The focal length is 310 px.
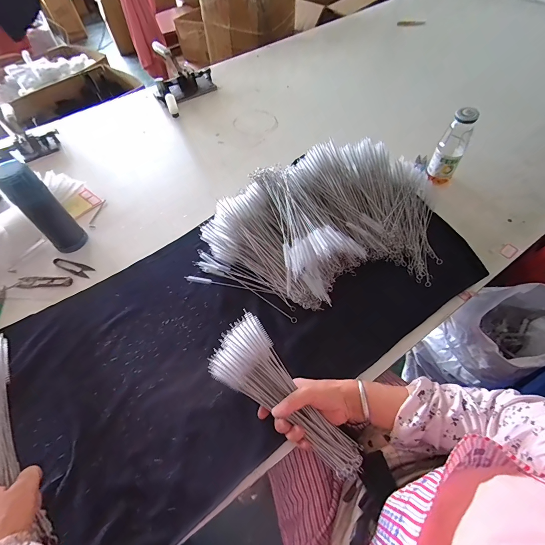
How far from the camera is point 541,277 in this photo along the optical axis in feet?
3.794

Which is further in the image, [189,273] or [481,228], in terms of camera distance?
[481,228]

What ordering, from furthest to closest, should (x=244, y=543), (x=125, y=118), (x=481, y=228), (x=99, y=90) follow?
(x=99, y=90) > (x=125, y=118) > (x=244, y=543) > (x=481, y=228)

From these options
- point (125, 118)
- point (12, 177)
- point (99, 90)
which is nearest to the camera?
point (12, 177)

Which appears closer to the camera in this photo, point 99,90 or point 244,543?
point 244,543

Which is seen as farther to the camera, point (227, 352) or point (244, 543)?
point (244, 543)

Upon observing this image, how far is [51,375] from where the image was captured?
0.525m

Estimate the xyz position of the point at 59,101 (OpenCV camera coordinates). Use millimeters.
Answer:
(-1074, -864, 1547)

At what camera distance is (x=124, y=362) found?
53.3 cm

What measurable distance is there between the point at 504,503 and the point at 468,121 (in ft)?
2.205

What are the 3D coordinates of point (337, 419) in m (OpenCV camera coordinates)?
(0.092, 0.208, 0.435)

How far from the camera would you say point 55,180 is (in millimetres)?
774

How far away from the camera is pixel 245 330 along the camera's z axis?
44.4 centimetres

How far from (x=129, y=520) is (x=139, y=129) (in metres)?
1.005

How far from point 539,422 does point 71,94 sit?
2072 millimetres

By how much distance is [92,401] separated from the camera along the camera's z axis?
498 mm

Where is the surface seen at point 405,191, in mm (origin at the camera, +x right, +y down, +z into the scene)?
(295, -180, 681)

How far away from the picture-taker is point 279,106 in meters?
1.040

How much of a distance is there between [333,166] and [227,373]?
0.480m

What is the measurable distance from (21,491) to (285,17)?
6.406ft

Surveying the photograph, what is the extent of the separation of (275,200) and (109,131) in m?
0.724

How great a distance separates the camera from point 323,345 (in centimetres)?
54.9

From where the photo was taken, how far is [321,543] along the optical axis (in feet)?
1.413
